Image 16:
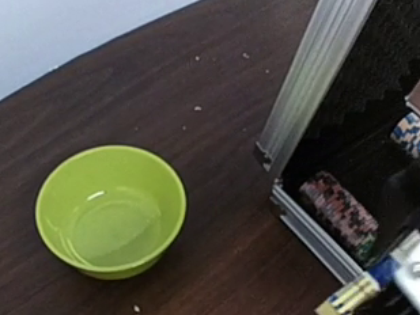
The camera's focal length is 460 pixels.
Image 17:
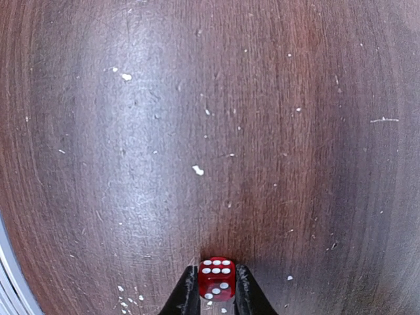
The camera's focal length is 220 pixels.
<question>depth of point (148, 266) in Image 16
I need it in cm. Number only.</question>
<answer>33.0</answer>
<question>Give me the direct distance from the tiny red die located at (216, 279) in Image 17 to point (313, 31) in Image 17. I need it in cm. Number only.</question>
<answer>11.4</answer>
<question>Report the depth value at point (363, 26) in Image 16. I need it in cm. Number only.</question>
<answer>24.5</answer>
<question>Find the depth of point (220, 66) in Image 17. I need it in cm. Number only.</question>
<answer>8.3</answer>
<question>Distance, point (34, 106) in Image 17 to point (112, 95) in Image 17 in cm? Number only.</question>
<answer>5.4</answer>
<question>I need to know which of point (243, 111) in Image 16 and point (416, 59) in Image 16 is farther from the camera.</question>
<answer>point (243, 111) in Image 16</answer>
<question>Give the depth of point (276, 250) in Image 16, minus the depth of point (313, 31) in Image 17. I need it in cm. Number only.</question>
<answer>30.1</answer>
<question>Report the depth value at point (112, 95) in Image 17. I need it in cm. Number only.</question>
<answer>8.9</answer>
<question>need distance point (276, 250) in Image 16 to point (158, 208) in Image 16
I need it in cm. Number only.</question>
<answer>10.5</answer>
